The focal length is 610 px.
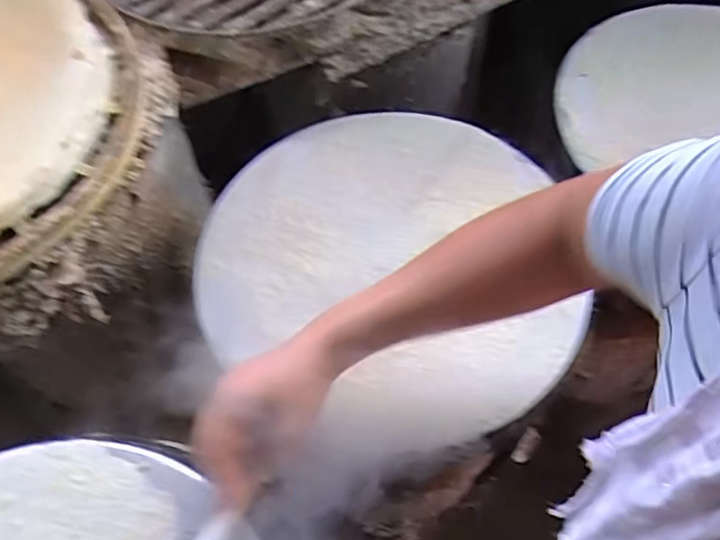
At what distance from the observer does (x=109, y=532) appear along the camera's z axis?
46.8 cm

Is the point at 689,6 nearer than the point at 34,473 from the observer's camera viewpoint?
No

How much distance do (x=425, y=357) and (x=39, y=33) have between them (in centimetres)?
45.9

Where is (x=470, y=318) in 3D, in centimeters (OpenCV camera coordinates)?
(7.9, 3.5, 42.8)

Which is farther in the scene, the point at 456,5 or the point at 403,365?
the point at 456,5

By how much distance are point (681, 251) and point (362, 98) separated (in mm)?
607

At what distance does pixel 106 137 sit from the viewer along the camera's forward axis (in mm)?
577

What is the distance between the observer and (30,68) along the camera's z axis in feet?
1.86

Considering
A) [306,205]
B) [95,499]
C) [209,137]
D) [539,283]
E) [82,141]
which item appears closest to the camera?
[539,283]

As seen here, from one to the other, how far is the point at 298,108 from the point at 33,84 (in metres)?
0.34

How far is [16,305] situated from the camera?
2.011 feet

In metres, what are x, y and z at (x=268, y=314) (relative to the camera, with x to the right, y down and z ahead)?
(-0.083, 0.041, 0.560)

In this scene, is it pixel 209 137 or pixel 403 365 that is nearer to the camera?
pixel 403 365

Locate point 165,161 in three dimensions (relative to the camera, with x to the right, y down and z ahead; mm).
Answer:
(-207, -115, 667)

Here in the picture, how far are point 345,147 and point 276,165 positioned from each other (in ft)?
0.26

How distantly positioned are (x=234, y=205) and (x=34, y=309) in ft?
0.73

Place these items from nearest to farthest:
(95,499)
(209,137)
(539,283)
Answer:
1. (539,283)
2. (95,499)
3. (209,137)

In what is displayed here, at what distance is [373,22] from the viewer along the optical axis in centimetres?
73.9

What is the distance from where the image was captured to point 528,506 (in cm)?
112.4

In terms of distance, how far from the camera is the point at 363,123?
672 millimetres

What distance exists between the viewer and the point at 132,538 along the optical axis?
0.47m

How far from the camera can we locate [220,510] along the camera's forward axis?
1.400 feet

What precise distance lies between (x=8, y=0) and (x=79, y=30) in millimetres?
81
